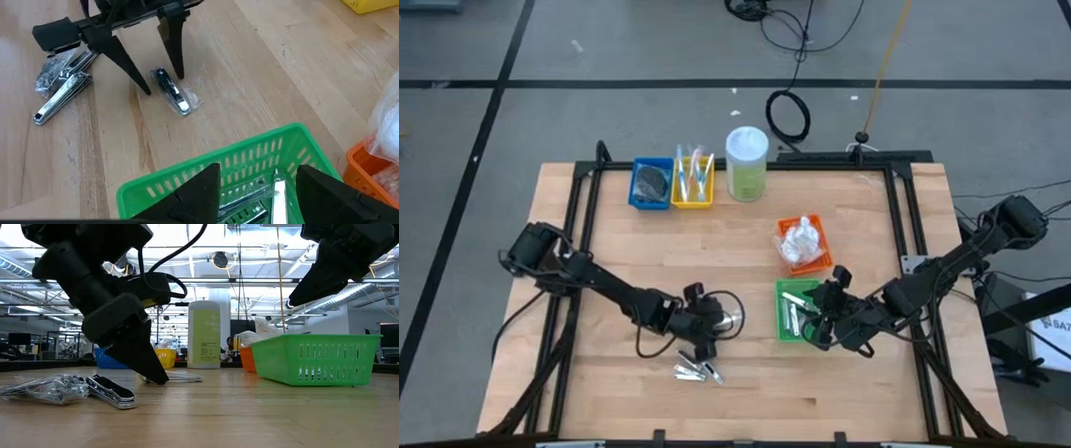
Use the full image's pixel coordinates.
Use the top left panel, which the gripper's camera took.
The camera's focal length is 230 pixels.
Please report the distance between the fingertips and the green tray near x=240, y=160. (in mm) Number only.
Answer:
80
